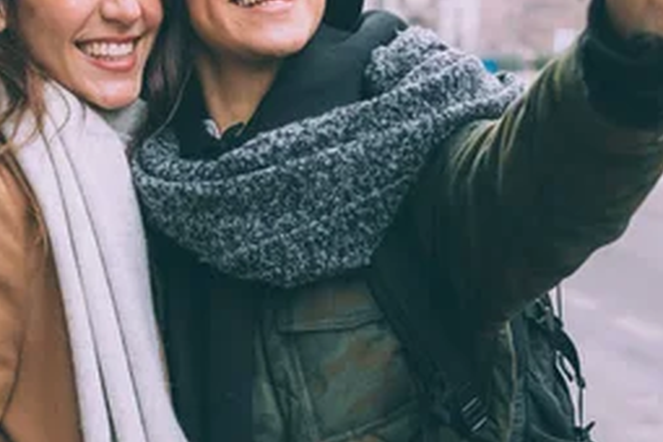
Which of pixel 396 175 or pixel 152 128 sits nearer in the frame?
pixel 396 175

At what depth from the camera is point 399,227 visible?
162 centimetres

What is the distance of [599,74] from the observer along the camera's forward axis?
1288mm

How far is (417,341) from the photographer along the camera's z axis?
61.9 inches

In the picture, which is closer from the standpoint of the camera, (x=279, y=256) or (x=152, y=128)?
(x=279, y=256)

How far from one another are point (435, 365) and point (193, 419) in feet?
0.97

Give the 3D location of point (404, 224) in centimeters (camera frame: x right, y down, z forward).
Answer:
(8, 0, 162)

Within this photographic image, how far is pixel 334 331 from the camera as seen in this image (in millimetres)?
1578

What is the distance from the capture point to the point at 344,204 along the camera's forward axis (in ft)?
5.07

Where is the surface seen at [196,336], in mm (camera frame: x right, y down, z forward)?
(-162, 138, 1659)

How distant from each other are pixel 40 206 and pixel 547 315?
709mm

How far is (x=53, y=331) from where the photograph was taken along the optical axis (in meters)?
1.64

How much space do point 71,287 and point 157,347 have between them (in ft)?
0.42

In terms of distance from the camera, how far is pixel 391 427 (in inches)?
62.0

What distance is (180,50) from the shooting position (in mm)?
1888

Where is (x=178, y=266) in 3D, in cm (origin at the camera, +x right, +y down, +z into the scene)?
(-19, 6, 170)

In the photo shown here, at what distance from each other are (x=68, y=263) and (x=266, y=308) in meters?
0.23

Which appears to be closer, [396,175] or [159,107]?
[396,175]

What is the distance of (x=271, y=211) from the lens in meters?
1.56

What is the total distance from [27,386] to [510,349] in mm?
574

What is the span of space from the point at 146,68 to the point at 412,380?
0.61 meters
